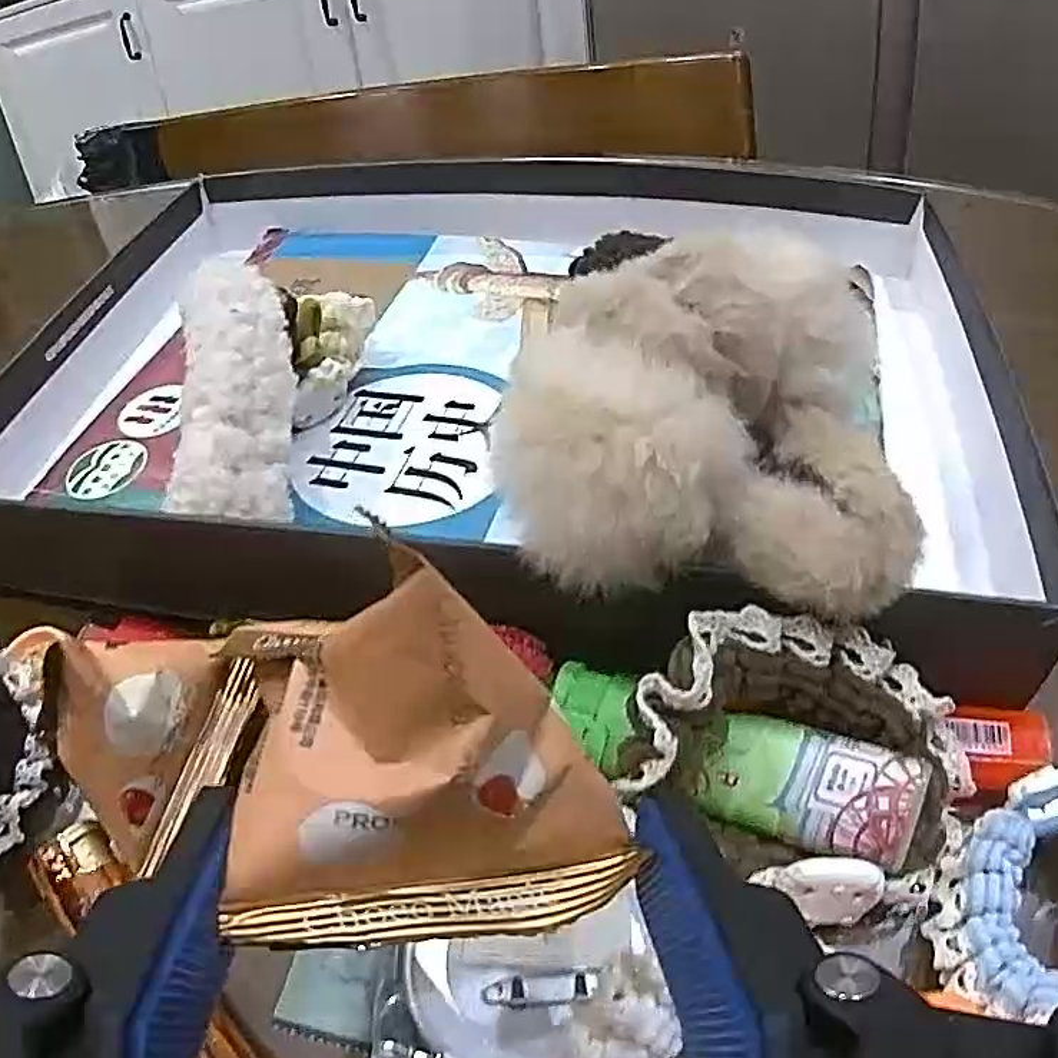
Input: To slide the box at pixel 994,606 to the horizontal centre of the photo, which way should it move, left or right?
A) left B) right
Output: A)
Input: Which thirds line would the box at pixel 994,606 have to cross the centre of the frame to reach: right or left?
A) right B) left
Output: B)
